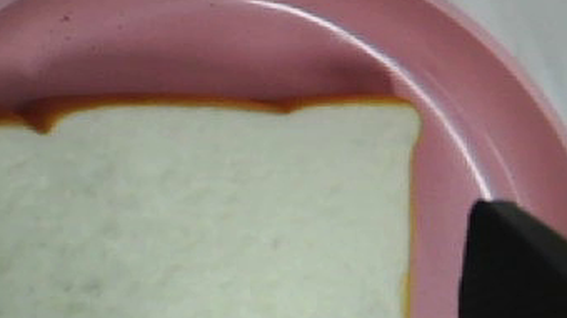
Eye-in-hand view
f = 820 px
Operator: Can you tell me the distance from the gripper's fingers to the plate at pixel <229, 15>? No need to be exact. Tell me briefly.
Robot: Close to 11 centimetres.
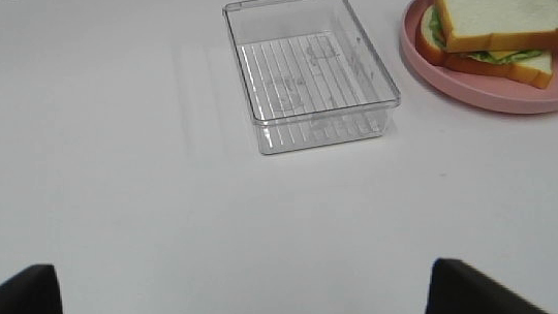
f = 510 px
Operator: Can you tell me the distance from the gripper's fingers to the plate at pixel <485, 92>? No need to be exact. Tell me briefly.
Robot: Close to 44 centimetres.
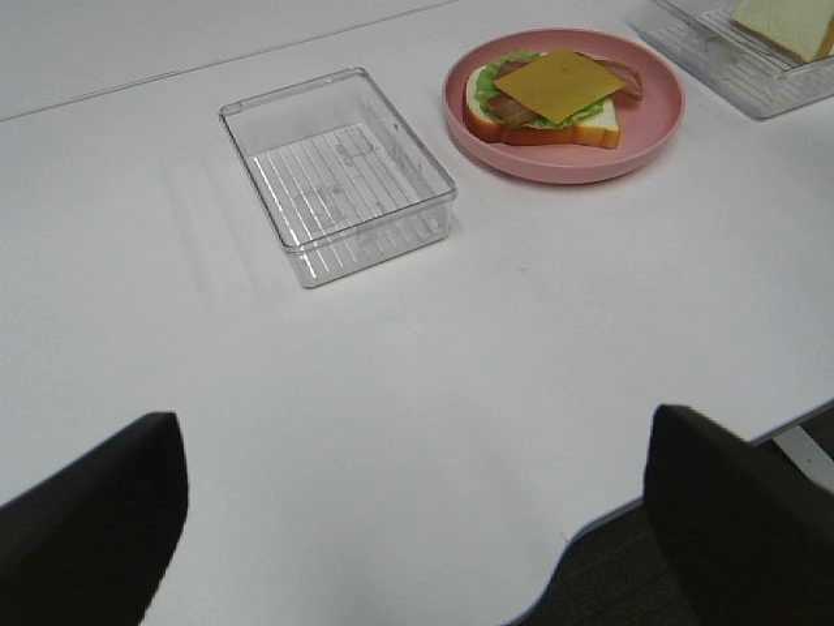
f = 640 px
Operator: Can you tell me the distance from the gripper's fingers to the box at pixel <355, 194>? No need to be exact. Tell me briefly.
Robot: Close to 43 centimetres.
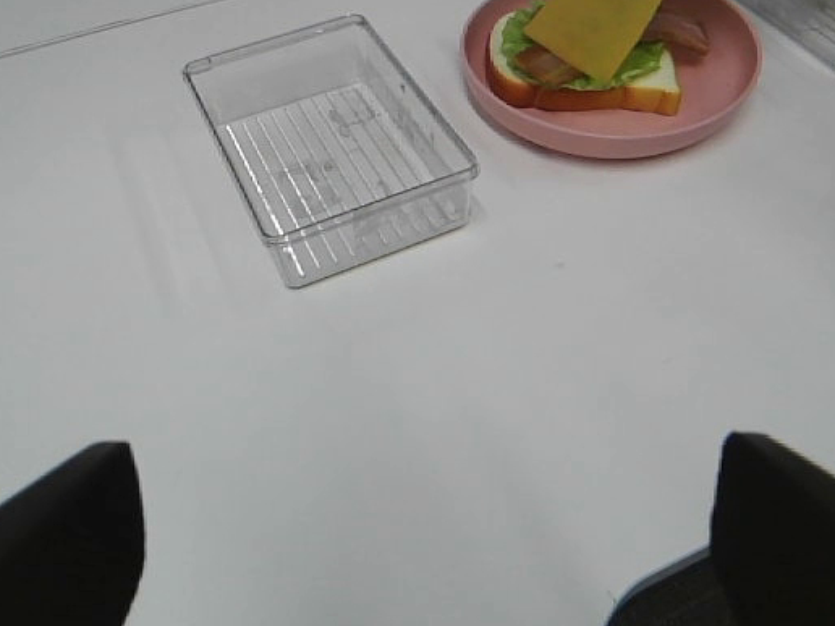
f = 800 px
Operator: Can you tell me the distance from the gripper's fingers to the box at pixel <351, 169>? No need to be exact. Tell me briefly.
Robot: Close to 44 centimetres.
